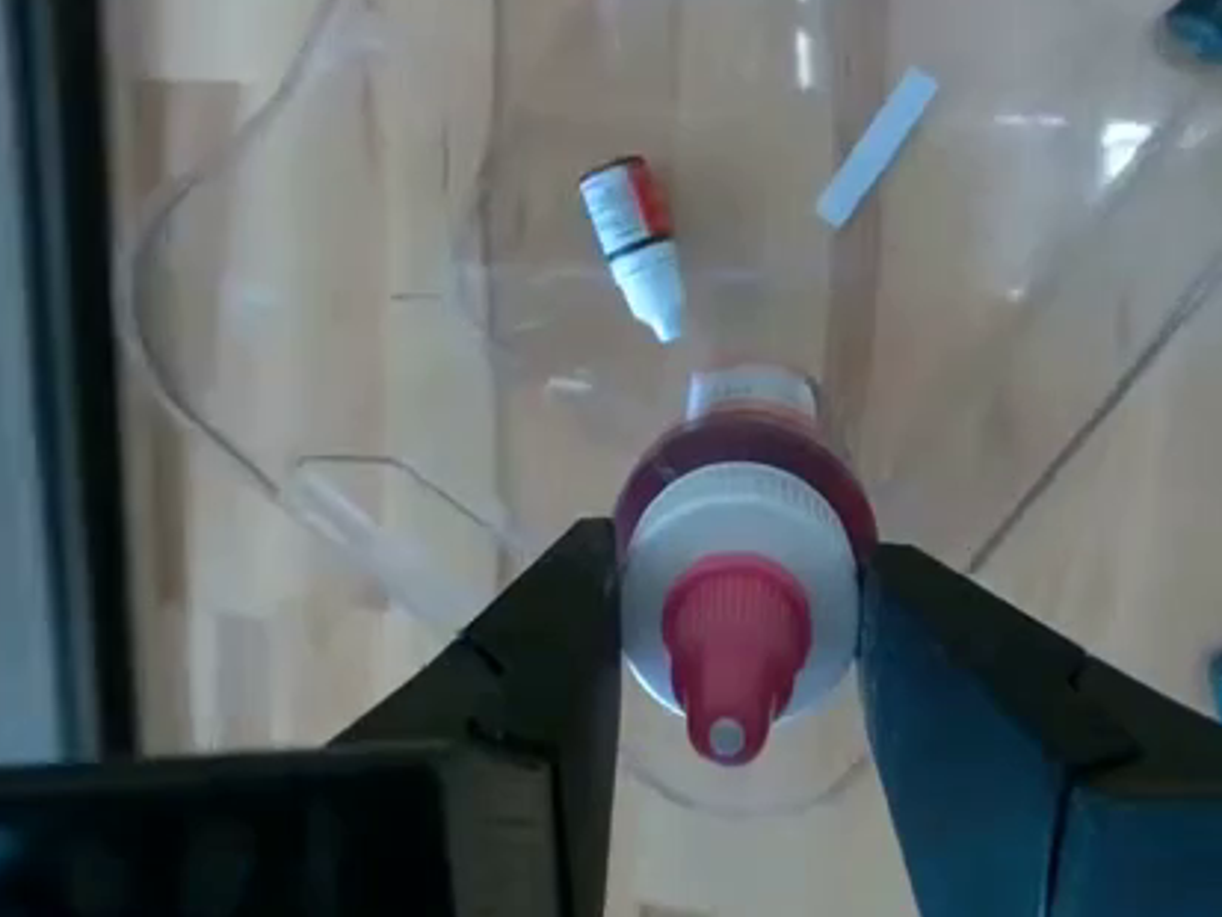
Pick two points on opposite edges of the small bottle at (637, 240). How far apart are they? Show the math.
Actual span: about 4.9 cm
Opposite edges: (607, 163), (677, 339)
Span in pixels = sqrt((677 - 607)^2 + (339 - 163)^2) = 189 px
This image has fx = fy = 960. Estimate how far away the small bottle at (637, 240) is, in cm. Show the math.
Distance from the camera = focal length * actual span / span in pixels = 960 * 4.9 / 189 = 24.9 cm
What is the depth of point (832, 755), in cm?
27.9
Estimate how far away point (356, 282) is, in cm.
29.1
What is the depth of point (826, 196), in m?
0.254
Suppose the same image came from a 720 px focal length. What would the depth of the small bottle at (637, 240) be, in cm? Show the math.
Distance from the camera = focal length * actual span / span in pixels = 720 * 4.9 / 189 = 18.7 cm
